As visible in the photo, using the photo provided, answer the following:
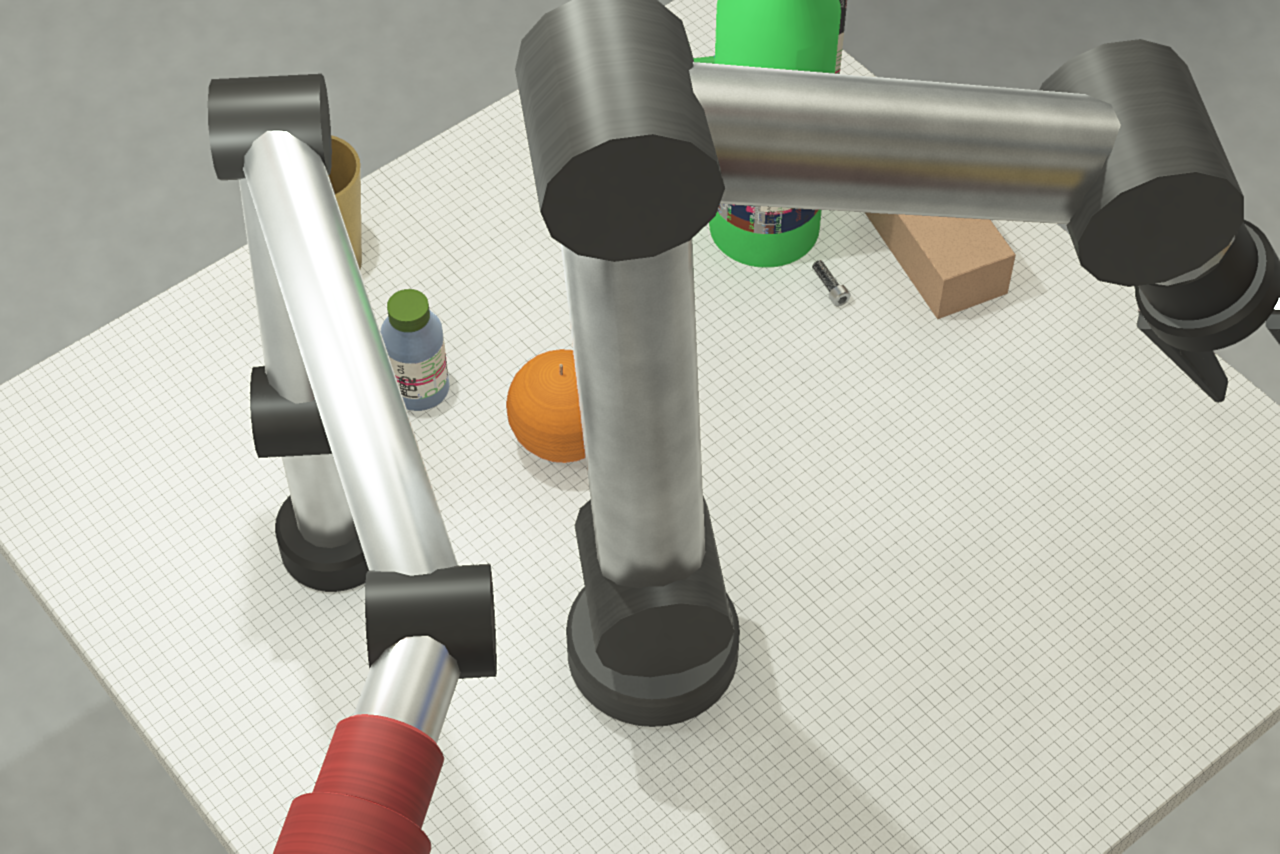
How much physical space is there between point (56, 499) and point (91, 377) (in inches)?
4.38

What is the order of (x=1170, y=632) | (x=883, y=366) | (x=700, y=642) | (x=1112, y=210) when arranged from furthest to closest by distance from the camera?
(x=883, y=366) → (x=1170, y=632) → (x=700, y=642) → (x=1112, y=210)

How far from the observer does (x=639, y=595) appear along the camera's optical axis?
1.365 metres

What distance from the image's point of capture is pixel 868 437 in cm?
160.9

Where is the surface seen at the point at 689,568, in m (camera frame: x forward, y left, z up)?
(1.369, -0.031, -0.089)

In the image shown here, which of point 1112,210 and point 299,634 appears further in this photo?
point 299,634

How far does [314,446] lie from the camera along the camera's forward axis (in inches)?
55.18

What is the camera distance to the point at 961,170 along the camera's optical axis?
1104 mm

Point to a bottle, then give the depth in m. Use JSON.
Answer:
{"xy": [416, 349], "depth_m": 1.568}

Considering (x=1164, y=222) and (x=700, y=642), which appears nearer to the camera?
(x=1164, y=222)

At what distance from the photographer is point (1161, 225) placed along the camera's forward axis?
114.1 cm

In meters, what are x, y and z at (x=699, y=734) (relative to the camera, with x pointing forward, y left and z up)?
(1.465, -0.040, -0.207)

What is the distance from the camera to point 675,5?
187.8 cm

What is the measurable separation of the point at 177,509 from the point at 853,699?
1.652 feet

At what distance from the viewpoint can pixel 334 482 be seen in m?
1.453

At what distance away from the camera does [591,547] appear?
1409 mm

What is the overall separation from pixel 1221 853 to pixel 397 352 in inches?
39.81

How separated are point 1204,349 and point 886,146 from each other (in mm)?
276
